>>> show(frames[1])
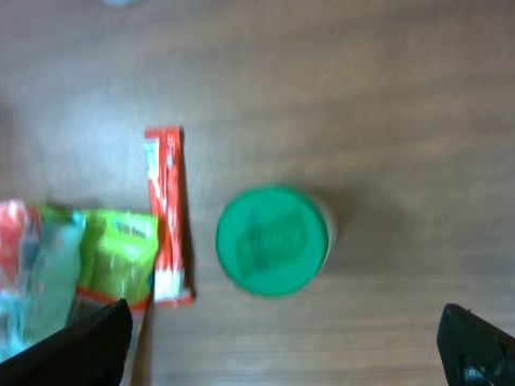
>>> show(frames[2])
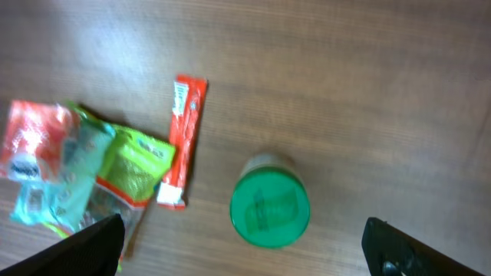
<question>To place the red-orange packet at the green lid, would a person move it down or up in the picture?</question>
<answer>down</answer>
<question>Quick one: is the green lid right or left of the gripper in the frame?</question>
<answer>right</answer>
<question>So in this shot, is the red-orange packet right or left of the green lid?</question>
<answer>left</answer>
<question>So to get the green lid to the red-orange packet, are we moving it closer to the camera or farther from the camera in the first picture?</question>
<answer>farther</answer>
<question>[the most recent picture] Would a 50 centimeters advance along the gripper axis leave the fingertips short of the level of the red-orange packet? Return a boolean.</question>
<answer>False</answer>
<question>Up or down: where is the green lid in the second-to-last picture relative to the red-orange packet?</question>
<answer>up</answer>
